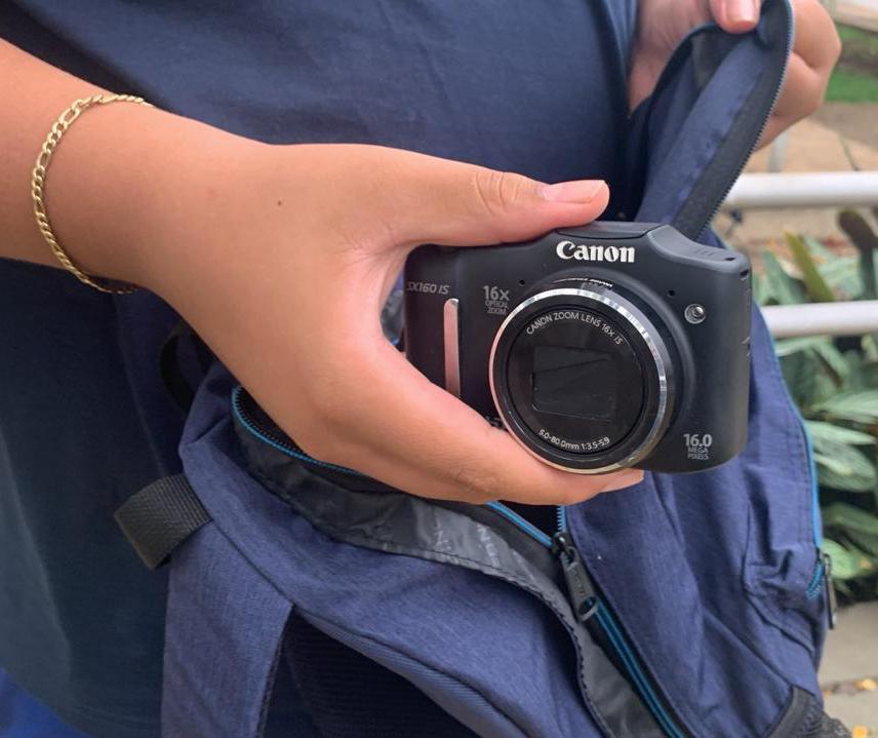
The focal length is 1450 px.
**distance from camera to the black canon camera @ x=590, y=342? Reply in plain English.**
Its depth is about 456mm.

**distance from camera to the surface at x=808, y=577? Reply in plain English.**
Its depth is about 587mm.

**distance from camera to the surface at x=577, y=356? Reply in plain English.**
Its depth is about 461mm.

**distance from camera to the surface at x=591, y=424? Reply in plain English.**
Its depth is about 458mm.

**distance from camera to the gold chain bracelet @ x=41, y=183? Reply in plain English.**
Its depth is about 454mm.

**distance from camera to the lens barrel @ x=582, y=379? Reply in plain English.**
Its depth is about 462mm.

